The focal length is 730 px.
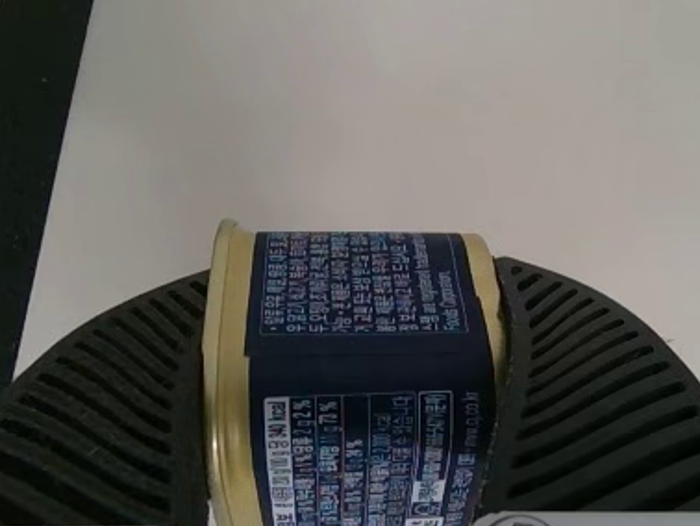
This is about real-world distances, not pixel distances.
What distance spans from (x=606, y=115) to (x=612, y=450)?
23.7 cm

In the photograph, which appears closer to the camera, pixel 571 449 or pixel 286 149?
pixel 571 449

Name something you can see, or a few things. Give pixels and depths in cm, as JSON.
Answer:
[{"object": "black strip", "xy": [32, 84], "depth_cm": 23.1}, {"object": "can", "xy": [367, 432], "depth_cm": 10.2}]

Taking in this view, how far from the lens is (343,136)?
0.847 feet

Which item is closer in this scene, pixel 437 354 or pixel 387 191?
pixel 437 354

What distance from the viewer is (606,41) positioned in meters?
0.291

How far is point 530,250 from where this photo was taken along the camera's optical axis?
0.278m

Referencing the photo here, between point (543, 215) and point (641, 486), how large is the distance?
0.704 feet

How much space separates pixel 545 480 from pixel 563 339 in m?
0.028

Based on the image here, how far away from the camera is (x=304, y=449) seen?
103 millimetres

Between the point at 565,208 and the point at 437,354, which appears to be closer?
the point at 437,354

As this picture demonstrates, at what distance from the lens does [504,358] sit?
4.09 inches

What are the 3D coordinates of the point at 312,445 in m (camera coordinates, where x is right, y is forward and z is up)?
(-0.005, 0.103, -0.026)

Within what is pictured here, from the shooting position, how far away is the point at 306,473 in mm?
104

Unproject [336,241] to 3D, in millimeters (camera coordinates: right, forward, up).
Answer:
(-2, 120, 3)

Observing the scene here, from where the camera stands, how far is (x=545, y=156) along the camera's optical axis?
0.923 ft

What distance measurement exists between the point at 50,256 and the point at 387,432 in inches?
6.41

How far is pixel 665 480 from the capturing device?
75mm
